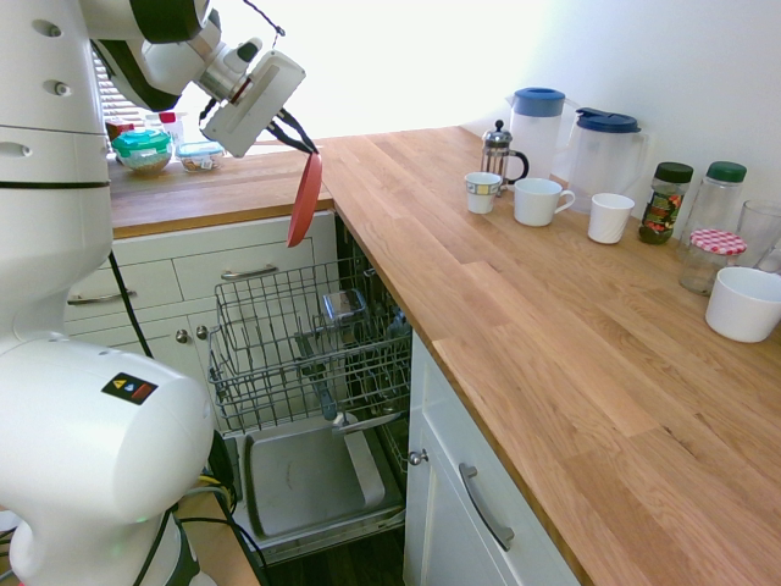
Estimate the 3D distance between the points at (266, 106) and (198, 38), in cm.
16.8
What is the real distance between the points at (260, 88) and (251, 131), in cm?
7.3
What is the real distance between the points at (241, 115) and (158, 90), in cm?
17.6
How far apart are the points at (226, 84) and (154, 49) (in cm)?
13.7
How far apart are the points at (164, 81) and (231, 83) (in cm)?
13.2
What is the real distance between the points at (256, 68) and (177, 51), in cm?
14.9
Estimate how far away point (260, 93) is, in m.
0.814
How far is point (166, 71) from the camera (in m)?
0.666
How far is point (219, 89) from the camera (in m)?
0.780
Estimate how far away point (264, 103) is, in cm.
82.2
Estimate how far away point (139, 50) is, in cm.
56.4
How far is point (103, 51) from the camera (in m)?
0.562
